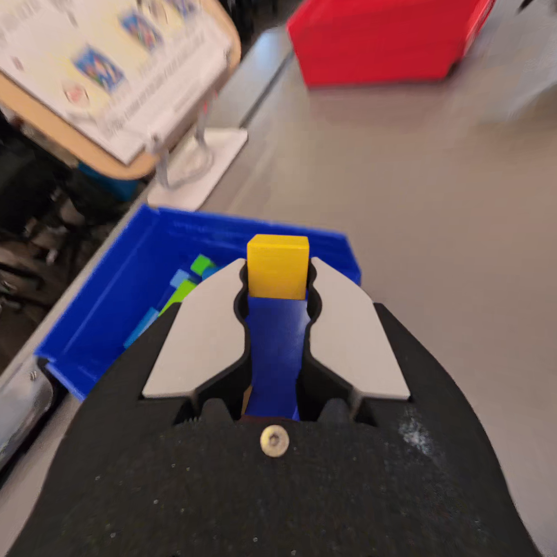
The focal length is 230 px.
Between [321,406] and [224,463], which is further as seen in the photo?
[321,406]

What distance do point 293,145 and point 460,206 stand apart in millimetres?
293

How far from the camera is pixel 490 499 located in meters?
0.044

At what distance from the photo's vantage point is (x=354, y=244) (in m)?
0.303

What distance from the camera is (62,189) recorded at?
3.857 feet

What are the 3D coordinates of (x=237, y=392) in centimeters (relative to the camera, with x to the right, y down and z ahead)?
(-1.3, 3.7, 7.5)

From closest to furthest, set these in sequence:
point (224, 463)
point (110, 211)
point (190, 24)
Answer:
point (224, 463) → point (190, 24) → point (110, 211)

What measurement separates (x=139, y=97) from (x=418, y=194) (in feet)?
1.297

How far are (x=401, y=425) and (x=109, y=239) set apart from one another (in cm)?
60.0

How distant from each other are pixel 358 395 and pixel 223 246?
271 mm

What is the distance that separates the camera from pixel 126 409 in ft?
0.191

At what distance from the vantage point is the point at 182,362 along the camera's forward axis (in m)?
0.070

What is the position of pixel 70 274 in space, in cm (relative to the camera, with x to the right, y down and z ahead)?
(-149.6, -2.6, 167.7)

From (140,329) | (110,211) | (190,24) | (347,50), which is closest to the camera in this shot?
(140,329)

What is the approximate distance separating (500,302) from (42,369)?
0.576 meters

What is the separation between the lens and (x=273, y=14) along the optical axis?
2686 mm

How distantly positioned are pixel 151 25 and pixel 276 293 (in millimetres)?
447

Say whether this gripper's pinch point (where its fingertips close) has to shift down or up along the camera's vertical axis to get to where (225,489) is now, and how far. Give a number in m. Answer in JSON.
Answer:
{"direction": "down", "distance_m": 0.048}

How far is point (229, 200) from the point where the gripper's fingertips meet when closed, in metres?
0.322

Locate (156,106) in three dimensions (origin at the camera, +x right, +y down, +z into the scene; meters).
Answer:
(-0.172, -0.241, 0.329)

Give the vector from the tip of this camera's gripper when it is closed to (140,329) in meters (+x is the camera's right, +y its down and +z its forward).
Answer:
(-0.186, 0.080, 0.174)

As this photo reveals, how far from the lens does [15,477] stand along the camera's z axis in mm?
312

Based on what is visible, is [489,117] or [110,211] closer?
[489,117]

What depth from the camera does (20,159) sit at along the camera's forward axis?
45.47 inches

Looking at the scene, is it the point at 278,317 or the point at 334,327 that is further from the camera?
the point at 278,317

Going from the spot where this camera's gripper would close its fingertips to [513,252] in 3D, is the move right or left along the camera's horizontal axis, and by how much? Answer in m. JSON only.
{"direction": "right", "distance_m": 0.241}

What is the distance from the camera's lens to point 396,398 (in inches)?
2.40
